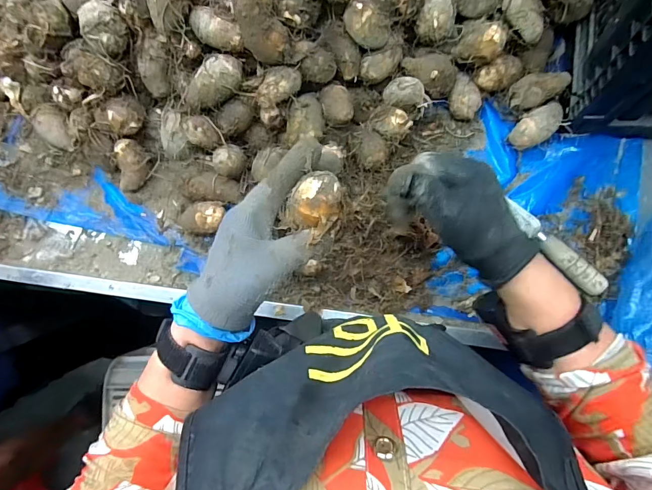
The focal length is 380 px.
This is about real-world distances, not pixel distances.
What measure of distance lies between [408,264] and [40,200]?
1.711 ft

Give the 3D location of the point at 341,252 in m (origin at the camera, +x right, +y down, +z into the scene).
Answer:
(0.019, 0.009, 0.483)

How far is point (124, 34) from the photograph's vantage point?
0.43m

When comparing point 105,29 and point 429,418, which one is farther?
point 105,29

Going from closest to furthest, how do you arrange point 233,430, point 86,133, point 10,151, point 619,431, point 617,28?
point 233,430 → point 619,431 → point 617,28 → point 86,133 → point 10,151

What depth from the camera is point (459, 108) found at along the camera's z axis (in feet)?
1.60

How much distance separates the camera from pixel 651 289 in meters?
0.43

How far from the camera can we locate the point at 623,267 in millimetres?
466

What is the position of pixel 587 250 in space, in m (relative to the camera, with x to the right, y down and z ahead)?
(0.321, 0.007, 0.480)

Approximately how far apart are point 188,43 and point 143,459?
40.2cm

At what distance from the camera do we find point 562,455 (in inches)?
8.64

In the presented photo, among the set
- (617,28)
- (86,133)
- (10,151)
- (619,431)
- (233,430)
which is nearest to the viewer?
(233,430)

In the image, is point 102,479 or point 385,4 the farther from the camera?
point 385,4

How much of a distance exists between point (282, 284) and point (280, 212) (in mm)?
216

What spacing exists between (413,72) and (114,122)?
1.215ft

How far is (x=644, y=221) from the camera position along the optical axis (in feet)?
1.54

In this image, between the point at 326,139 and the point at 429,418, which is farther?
the point at 326,139

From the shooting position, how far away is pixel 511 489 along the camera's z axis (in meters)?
0.20

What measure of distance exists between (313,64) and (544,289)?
0.32m

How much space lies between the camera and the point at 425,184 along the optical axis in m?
0.28

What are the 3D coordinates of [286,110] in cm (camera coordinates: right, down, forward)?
(-4.5, -15.5, 43.8)

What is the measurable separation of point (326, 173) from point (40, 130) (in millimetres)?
465

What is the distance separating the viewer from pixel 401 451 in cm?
21.2
